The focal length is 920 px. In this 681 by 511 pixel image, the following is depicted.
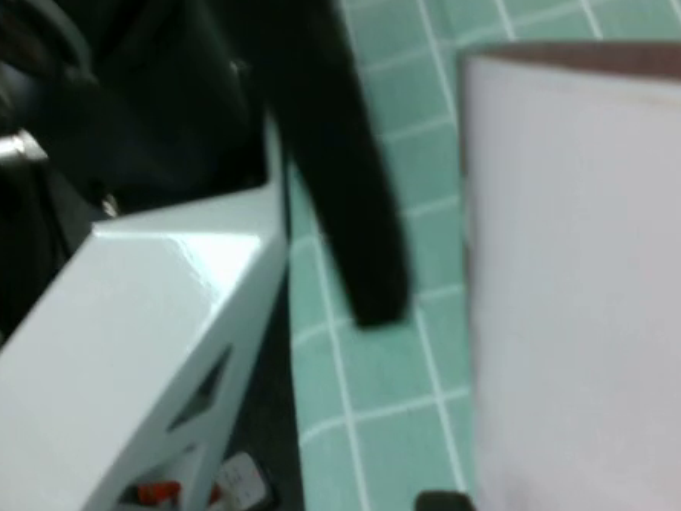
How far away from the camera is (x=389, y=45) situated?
0.50 m

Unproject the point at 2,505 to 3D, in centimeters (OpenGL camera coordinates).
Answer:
(-18.3, -13.6, -49.9)

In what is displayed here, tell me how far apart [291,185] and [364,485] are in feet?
0.54

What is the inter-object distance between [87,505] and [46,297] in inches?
4.49

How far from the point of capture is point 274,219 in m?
0.46

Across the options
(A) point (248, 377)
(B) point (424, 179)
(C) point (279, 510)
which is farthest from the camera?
(C) point (279, 510)

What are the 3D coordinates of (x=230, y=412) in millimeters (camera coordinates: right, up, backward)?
(-63, -90, -524)

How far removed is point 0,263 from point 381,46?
1.09 m

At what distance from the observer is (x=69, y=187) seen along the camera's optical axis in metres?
0.48

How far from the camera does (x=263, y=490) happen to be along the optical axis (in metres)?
1.26

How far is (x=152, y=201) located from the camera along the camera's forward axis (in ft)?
1.56

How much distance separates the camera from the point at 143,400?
1.560 ft

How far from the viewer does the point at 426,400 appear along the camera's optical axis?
38.9cm

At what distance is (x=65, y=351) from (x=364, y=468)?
19.1 centimetres

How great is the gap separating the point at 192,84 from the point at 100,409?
0.18m

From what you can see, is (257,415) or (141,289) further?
(257,415)

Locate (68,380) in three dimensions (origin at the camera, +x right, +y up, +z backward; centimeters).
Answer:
(-14.3, -6.6, -48.6)

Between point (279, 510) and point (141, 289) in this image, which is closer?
point (141, 289)

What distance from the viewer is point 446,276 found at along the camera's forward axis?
0.42 metres

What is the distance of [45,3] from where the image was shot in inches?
13.00

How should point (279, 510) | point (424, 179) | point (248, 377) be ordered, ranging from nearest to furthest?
point (424, 179) < point (248, 377) < point (279, 510)

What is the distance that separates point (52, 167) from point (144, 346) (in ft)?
0.33

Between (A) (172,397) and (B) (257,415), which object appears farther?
(B) (257,415)
